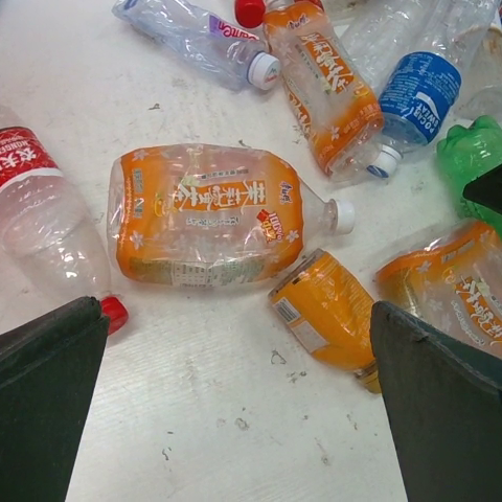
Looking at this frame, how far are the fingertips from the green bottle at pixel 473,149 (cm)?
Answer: 35cm
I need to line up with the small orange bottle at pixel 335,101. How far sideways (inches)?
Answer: 3in to the right
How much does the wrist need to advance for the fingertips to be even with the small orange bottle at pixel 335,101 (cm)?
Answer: 28cm
